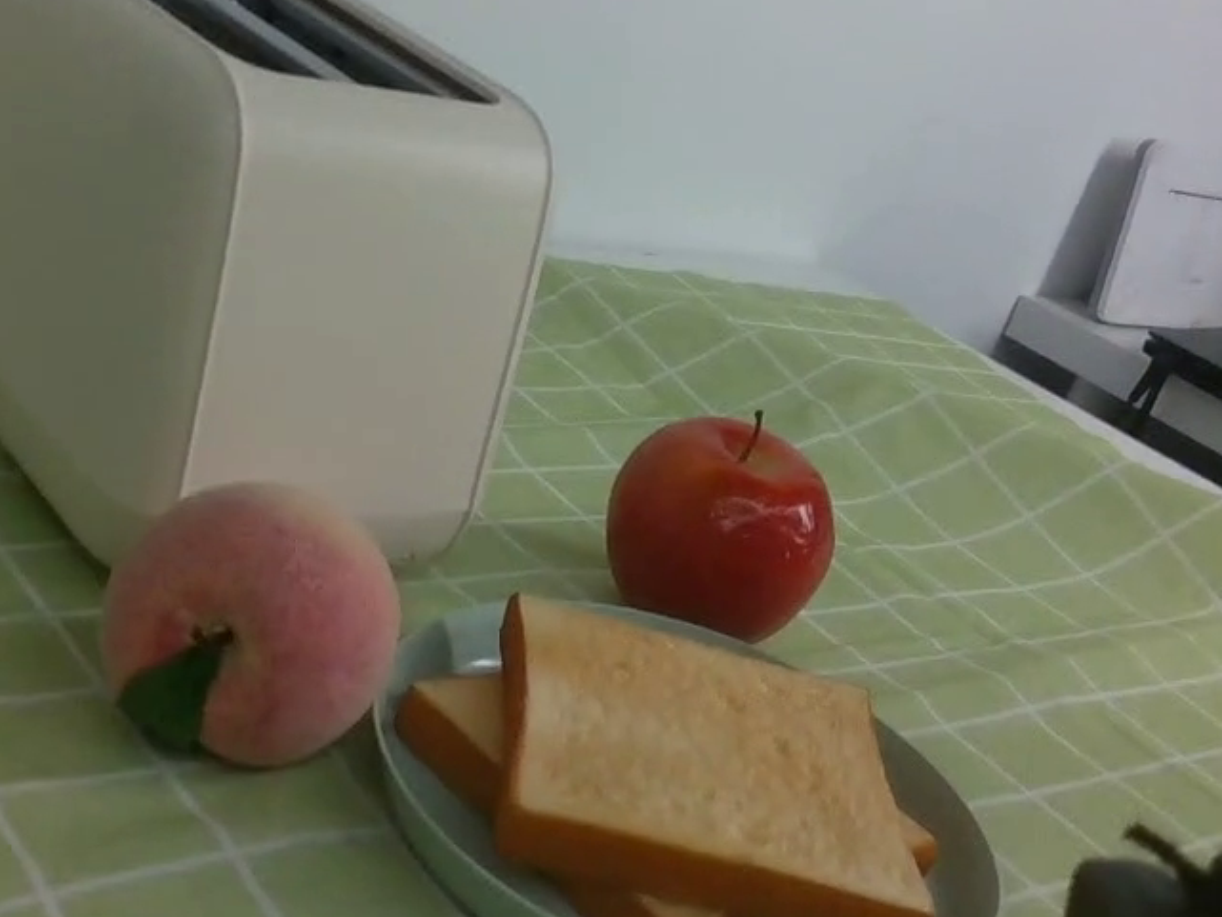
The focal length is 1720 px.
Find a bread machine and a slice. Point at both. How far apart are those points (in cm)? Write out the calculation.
Bread machine: at (216, 203), depth ≈ 44.7 cm
Slice: at (698, 784), depth ≈ 44.5 cm
Offset across the image ≈ 19.6 cm
Depth offset = 44.7 - 44.5 = 0.2 cm
Straight-line distance = √(offset across the image² + depth offset²) = √(19.6² + 0.2²) = 19.6 cm
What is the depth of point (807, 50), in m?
1.077
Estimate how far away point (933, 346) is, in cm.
107.7
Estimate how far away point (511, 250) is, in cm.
50.3
